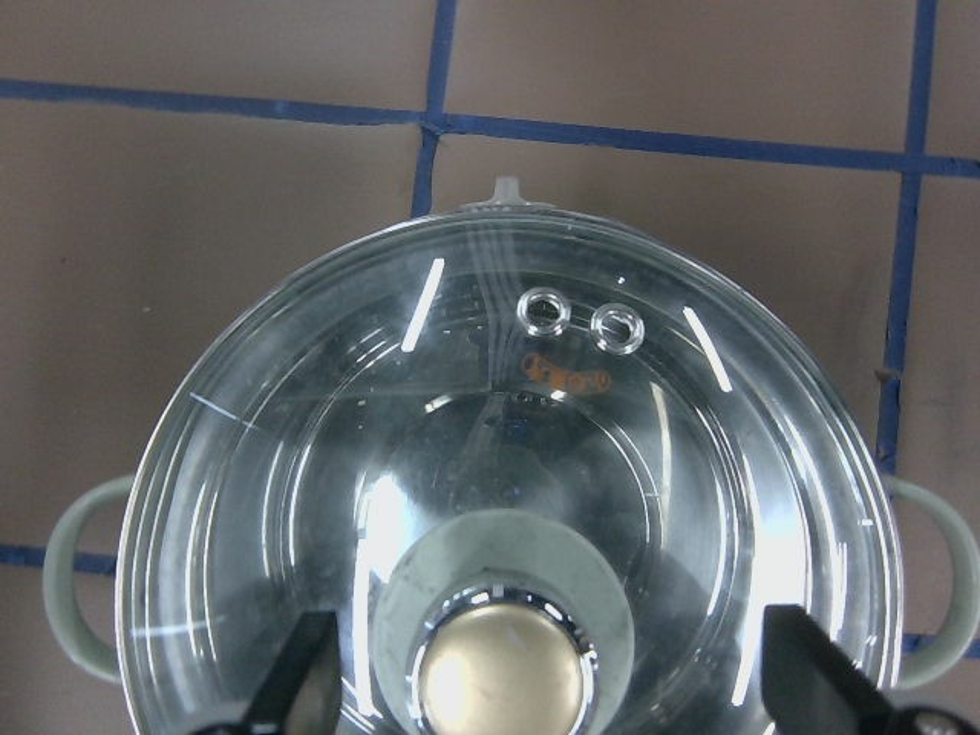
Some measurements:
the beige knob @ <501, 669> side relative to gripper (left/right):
left
